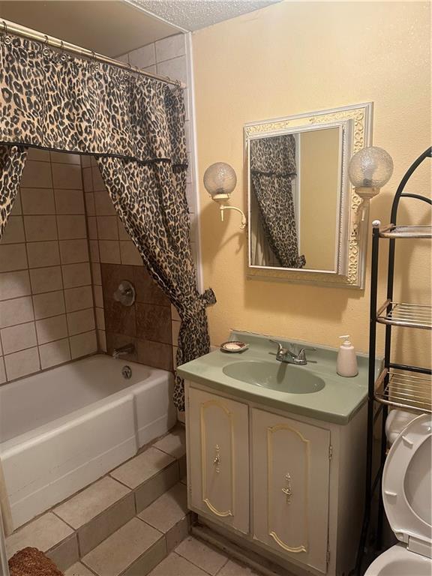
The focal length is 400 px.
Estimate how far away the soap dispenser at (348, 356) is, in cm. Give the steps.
Opposite edges: (347, 335), (347, 377)
Actual size ≈ 17.8 cm
Apparent size = 377 - 335 = 42 px
Depth = focal length · actual size / apparent size = 400 · 17.8 / 42 = 169.5 cm
